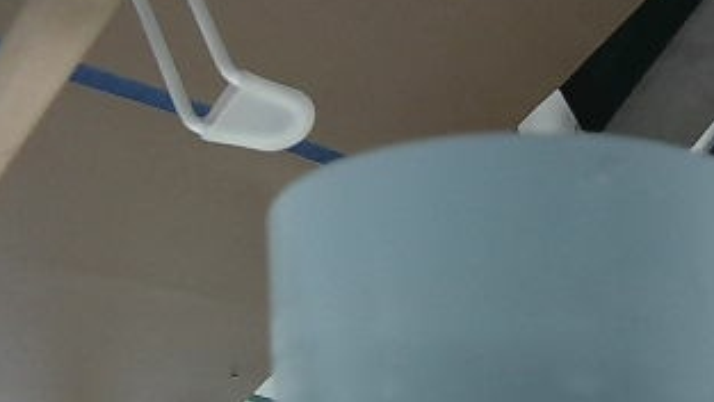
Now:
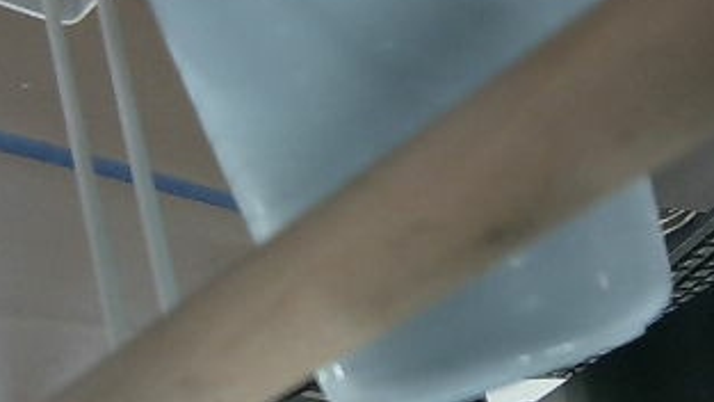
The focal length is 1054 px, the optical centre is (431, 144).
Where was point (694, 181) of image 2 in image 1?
[666, 121]
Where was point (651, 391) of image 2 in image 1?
hidden
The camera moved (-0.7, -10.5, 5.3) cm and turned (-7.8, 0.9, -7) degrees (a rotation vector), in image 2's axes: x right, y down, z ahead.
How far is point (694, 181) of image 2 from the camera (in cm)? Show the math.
Match in image 1: (666, 121)
Lens distortion: small
Corrected for the turn = (666, 121) rotated by (7.8, -0.9, 7) degrees = (661, 5)
Disparity in y = 5 - 181 = -176 px
Pixels from centre = 5 - 144 = -139 px
Depth = (focal length × move down - pixels from centre × move ahead) / disparity = (1054 × (-10.5) - (-139) × 5.3) / (-176) = (-11067 - (-736.7)) / (-176) = -10330.3 / (-176) = 58.7 cm
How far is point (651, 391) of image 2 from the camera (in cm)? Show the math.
Match in image 1: hidden, so can't triangulate
Depth ≈ 56.5 cm
